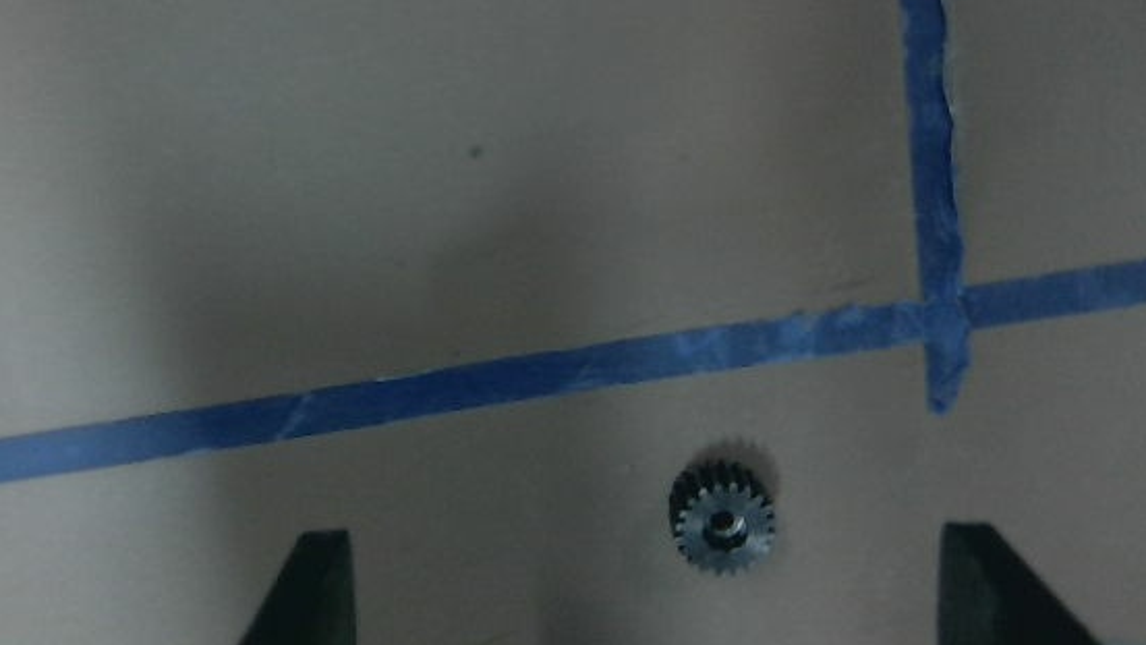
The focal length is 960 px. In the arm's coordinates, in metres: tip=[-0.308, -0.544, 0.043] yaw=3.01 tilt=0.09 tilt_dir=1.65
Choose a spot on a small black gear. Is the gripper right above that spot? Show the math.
Small black gear: at (722, 515)
Going straight down, the gripper lands at: (618, 426)
Offset right in the picture ≈ 0.022 m
Offset up in the picture ≈ -0.018 m
Picture right, in the arm's axes = (cos(yaw), sin(yaw)) = (cos(3.01), sin(3.01)) = (-0.991, 0.131)
Picture up, in the arm's axes = (-sin(yaw), cos(yaw)) = (-0.131, -0.991)
Move = offset right × picture right + offset up × picture up = 0.022 × (-0.991, 0.131) + (-0.018) × (-0.131, -0.991) = (-0.019, 0.021) m
Goal = tip + move = (-0.308, -0.544) + (-0.019, 0.021) = (-0.327, -0.523) m
Distance to move = √((-0.019)² + 0.021²) = 0.028 m
Lined up (within 0.02 m)? 0.028 ≥ 0.02, so no
